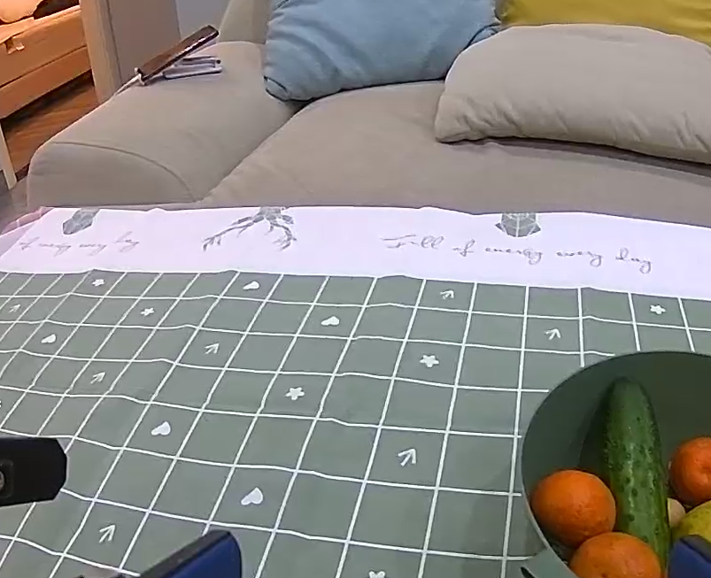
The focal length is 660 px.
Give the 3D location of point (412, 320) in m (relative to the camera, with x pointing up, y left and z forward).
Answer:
(-0.027, -0.048, 0.562)

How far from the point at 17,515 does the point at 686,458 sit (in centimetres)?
45.8

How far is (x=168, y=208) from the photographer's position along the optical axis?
87.3cm

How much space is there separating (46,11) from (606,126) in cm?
413.2

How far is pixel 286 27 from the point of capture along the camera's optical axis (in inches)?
46.45

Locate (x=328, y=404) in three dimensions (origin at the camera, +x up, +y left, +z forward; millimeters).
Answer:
(-84, 20, 483)

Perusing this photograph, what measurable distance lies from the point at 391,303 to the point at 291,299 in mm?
94

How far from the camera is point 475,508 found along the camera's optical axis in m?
0.388

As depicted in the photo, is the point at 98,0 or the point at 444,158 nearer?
the point at 444,158

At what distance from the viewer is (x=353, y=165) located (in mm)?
863

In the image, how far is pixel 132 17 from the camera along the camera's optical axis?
274.0 cm

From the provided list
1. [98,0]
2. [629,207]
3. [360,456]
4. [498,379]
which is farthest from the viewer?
[98,0]

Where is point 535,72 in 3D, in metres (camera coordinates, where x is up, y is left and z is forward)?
(0.308, -0.239, 0.870)

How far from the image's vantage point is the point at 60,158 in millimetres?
925

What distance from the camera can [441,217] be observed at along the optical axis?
0.726m

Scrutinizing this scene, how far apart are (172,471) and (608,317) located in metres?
0.374

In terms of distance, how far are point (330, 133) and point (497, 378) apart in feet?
1.930

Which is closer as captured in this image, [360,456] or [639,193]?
[360,456]

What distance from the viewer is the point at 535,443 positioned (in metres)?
0.335

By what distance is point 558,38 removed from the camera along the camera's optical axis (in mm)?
966

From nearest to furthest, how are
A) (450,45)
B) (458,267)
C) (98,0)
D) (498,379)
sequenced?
(498,379)
(458,267)
(450,45)
(98,0)

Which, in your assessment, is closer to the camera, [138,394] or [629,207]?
[138,394]

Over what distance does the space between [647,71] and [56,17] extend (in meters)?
3.633
